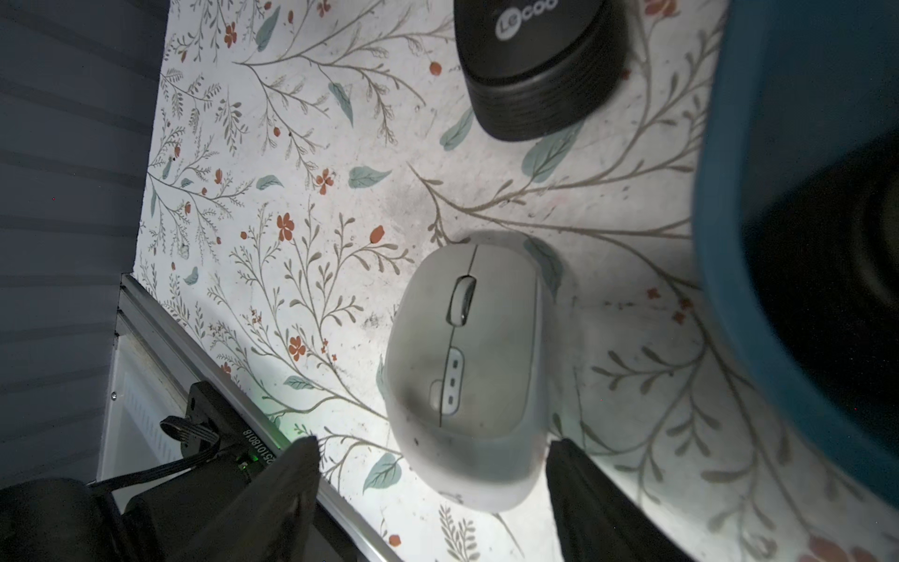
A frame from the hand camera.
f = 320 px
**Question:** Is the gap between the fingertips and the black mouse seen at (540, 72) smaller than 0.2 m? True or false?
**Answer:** True

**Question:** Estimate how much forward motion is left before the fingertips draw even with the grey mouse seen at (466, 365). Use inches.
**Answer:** 0.9

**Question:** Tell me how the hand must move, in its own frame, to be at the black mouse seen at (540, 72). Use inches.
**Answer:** 1.3 to the right, then 3.8 up, then 2.3 forward

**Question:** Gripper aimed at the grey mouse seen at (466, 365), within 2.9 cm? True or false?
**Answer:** True

